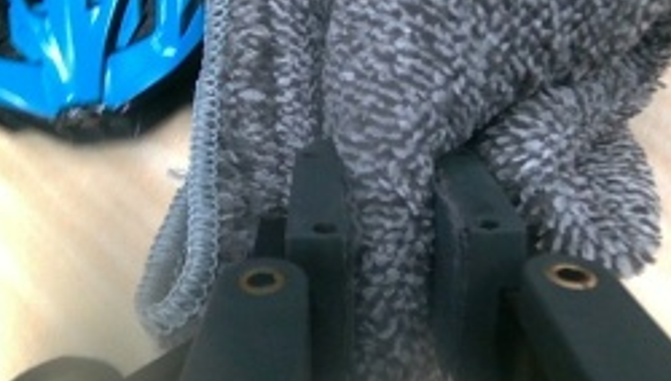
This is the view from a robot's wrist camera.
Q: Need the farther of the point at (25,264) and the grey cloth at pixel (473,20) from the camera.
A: When the point at (25,264) and the grey cloth at pixel (473,20) are compared by camera distance, the farther is the point at (25,264).
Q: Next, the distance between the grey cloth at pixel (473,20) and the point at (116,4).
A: From the grey cloth at pixel (473,20) to the point at (116,4) it is 7.9 centimetres.
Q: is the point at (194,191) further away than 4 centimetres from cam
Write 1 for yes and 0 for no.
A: 1
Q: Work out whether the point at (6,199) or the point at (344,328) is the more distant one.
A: Comparing the point at (6,199) with the point at (344,328), the object at greater depth is the point at (6,199).
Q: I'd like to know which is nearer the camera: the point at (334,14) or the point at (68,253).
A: Between the point at (334,14) and the point at (68,253), the one more in the foreground is the point at (334,14).
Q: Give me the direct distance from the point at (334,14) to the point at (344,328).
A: A straight line from the point at (334,14) to the point at (344,328) would be 4.4 centimetres long.
